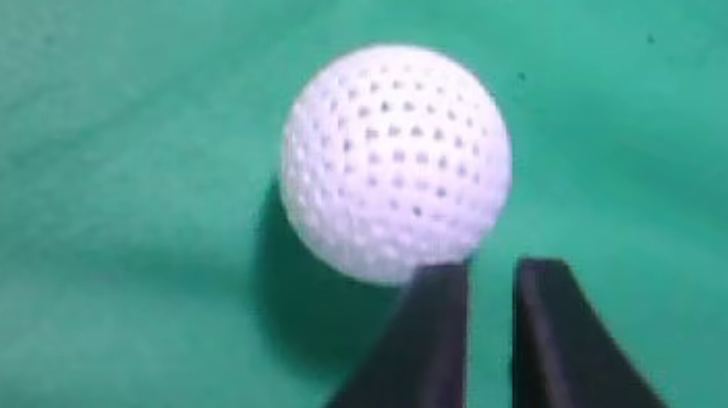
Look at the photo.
the ball depth along approach from fingertips:
4.3 centimetres
vertical TCP jog to the ball in wrist frame:
0.6 centimetres up
the ball left/right of gripper:
Left
